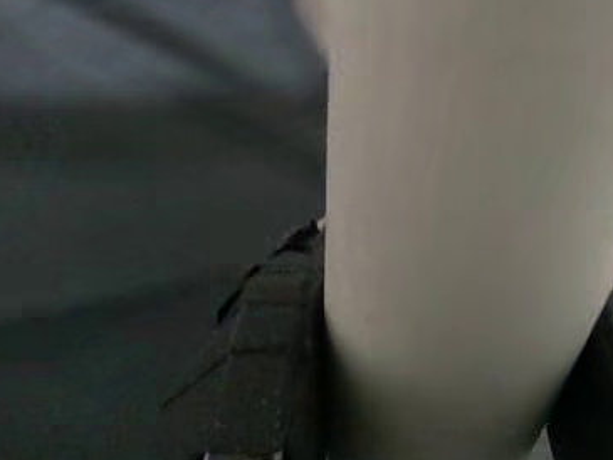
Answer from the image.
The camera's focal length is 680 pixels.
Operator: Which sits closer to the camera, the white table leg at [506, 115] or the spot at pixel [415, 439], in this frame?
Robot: the white table leg at [506, 115]
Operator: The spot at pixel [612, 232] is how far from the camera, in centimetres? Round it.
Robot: roughly 6 centimetres
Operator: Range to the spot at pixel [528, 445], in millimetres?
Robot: roughly 81 millimetres
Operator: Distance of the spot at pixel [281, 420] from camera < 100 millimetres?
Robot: yes
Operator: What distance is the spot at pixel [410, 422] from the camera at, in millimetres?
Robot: roughly 71 millimetres
